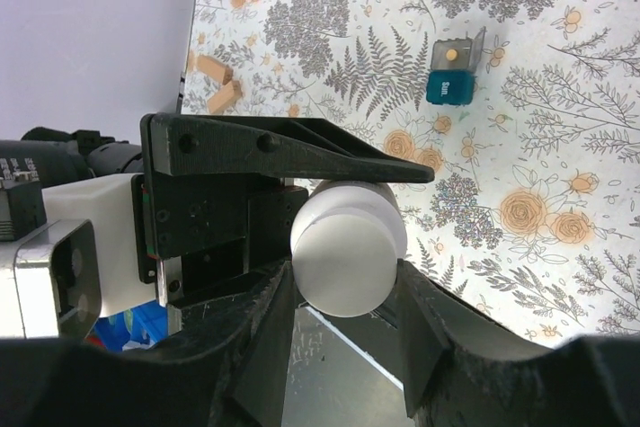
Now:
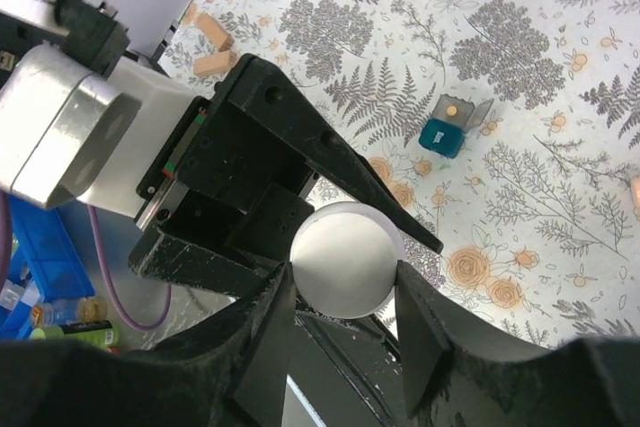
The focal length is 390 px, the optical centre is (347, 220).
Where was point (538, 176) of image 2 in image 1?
[568, 88]
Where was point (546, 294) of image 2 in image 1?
[618, 214]
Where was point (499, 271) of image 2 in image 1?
[556, 205]
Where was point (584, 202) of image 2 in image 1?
[632, 98]
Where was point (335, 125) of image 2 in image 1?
[345, 114]
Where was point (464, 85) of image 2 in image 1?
[456, 22]
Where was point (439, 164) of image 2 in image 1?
[457, 115]
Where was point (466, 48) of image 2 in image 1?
out of view
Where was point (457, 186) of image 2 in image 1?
[484, 131]
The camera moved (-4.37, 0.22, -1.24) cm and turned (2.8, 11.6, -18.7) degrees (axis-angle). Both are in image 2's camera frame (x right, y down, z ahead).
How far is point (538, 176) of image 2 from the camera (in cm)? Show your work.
Match in image 1: (568, 88)
Lens distortion: small
Without the rotation = (568, 88) rotated by (-2.8, -11.6, 18.7) degrees = (496, 177)
Shift in x = 496 - 538 = -42 px
Pixels from centre = 496 - 347 = 149 px
Depth = (focal length × move right - pixels from centre × move ahead) / shift = (390 × (-4.37) - 149 × (-1.24)) / (-42) = (-1704.3 - (-184.76)) / (-42) = -1519.54 / (-42) = 36.2 cm
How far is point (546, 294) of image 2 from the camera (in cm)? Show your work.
Match in image 1: (618, 214)
Lens distortion: small
Without the rotation = (618, 214) rotated by (-2.8, -11.6, 18.7) degrees = (503, 299)
Shift in x = 503 - 546 = -43 px
Pixels from centre = 503 - 347 = 156 px
Depth = (focal length × move right - pixels from centre × move ahead) / shift = (390 × (-4.37) - 156 × (-1.24)) / (-43) = (-1704.3 - (-193.44)) / (-43) = -1510.86 / (-43) = 35.1 cm
